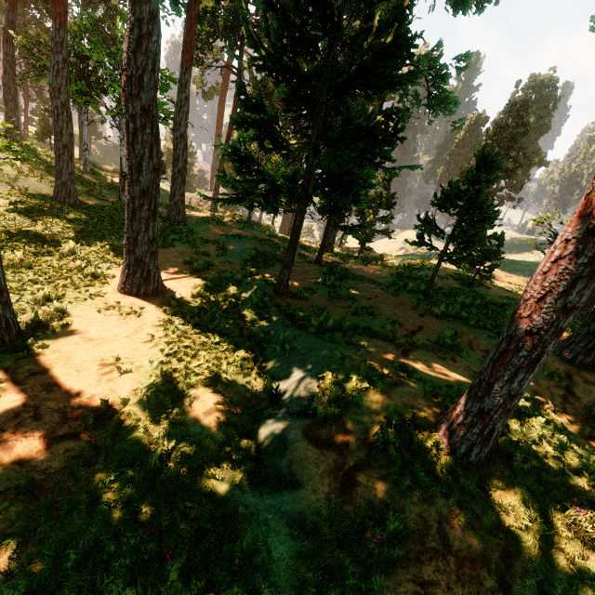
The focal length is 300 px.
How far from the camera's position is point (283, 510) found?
4.19 m

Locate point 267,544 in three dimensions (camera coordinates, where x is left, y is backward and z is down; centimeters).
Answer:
(39, -381, 316)

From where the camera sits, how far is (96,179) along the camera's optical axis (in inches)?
1003

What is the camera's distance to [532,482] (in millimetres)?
4691

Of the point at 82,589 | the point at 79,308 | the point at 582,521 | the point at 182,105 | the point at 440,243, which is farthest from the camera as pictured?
the point at 440,243

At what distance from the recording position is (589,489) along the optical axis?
4.70 metres

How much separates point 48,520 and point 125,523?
91 centimetres

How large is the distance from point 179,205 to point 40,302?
13.8 metres

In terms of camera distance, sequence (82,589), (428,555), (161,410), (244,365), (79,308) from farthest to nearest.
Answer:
(79,308), (244,365), (161,410), (428,555), (82,589)

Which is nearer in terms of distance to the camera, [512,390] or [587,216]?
[587,216]

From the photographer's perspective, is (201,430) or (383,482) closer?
(383,482)

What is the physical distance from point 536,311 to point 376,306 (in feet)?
25.7

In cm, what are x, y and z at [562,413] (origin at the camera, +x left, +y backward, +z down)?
(-651, -729, 284)

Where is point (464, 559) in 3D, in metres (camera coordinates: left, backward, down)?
(-2.16, -3.85, 3.39)

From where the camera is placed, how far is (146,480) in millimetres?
4535

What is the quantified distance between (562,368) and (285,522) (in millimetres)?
9795

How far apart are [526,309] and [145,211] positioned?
963cm

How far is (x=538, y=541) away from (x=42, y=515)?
6630 mm

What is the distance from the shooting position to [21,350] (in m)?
6.62

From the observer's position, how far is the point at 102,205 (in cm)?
2027

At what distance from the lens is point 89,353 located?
6.92 meters

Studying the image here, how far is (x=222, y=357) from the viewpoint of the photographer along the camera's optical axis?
7.64 m

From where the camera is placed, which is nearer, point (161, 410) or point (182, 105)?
point (161, 410)
